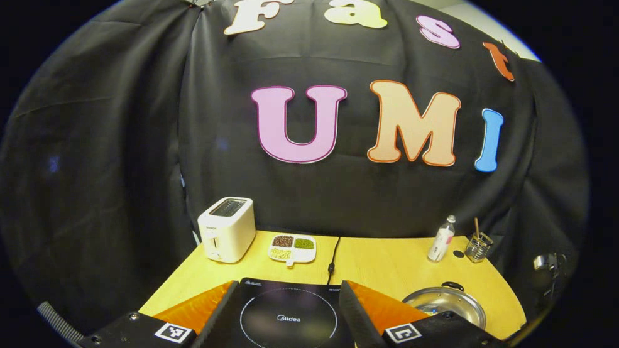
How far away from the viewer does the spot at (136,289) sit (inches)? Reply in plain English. The distance from the camera to the spot at (136,289) is 16.7 inches.
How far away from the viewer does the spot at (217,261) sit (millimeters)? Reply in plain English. The estimated depth of the spot at (217,261) from the camera is 501 millimeters.
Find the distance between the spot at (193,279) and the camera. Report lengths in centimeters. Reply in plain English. The range from the camera to the spot at (193,279) is 40.1 centimeters.
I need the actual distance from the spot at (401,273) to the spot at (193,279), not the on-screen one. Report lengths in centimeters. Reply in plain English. Taking depth into account, the spot at (401,273) and the spot at (193,279) are 60.8 centimeters apart.
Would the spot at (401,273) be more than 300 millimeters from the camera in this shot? Yes
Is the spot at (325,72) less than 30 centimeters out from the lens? No
